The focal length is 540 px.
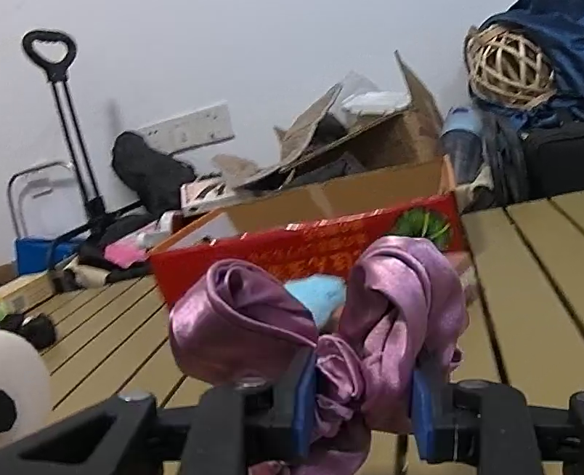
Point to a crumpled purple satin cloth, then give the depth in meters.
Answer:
[340,356], 0.135 meters

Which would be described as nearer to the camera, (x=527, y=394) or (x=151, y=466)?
(x=151, y=466)

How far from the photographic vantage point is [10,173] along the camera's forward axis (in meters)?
1.514

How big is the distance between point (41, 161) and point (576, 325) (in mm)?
1519

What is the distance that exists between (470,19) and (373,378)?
3.951 feet

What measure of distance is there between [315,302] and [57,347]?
0.366 metres

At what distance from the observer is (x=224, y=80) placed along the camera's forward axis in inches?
51.61

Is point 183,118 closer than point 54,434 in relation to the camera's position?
No

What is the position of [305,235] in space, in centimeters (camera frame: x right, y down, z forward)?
(1.3, -0.2, 52.8)

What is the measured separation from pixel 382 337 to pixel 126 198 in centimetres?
136.2

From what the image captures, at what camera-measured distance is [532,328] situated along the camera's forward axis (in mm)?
336

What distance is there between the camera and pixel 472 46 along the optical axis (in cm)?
105.9

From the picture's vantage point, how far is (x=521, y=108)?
100.3cm

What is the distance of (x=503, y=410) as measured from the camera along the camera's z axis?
82mm

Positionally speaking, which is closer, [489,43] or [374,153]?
[374,153]

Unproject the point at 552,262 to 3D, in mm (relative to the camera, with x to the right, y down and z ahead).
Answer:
(230, 23, 440)

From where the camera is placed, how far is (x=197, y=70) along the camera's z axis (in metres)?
1.318

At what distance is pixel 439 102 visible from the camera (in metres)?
1.203
